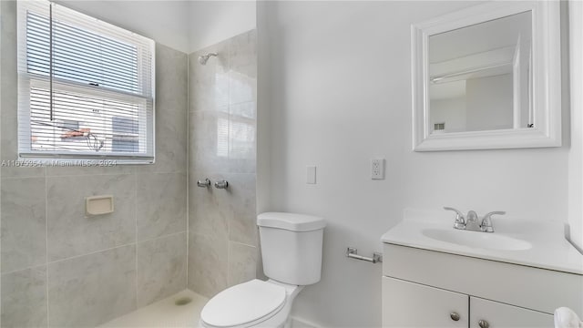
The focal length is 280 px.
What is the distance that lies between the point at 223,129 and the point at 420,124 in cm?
130

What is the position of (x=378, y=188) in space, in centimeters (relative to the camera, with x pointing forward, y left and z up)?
(153, -48, -13)

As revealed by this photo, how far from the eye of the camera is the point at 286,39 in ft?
6.18

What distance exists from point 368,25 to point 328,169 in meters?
0.85

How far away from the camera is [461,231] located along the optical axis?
1229 millimetres

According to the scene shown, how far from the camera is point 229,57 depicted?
1994mm

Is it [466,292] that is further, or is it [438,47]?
[438,47]

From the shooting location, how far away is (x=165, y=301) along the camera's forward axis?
210 cm

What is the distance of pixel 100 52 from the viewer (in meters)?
1.77

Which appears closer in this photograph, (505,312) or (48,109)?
(505,312)

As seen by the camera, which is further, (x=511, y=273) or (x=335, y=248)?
(x=335, y=248)

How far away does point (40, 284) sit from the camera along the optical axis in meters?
1.53

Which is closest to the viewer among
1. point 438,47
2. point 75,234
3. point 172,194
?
point 438,47

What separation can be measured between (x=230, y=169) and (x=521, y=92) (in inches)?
65.8

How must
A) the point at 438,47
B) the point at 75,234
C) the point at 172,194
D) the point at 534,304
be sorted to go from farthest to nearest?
the point at 172,194 → the point at 75,234 → the point at 438,47 → the point at 534,304

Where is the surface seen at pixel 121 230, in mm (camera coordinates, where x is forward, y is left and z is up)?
(1867, 1145, -451)

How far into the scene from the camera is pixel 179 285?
2229mm

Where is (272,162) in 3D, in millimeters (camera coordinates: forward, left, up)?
(1941, 131, 10)

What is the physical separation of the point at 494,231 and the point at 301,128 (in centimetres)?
114

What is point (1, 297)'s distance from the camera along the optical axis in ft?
4.60

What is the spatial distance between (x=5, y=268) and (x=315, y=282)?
63.9 inches

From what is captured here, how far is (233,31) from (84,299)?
199 cm

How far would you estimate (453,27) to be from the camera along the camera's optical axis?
1336mm
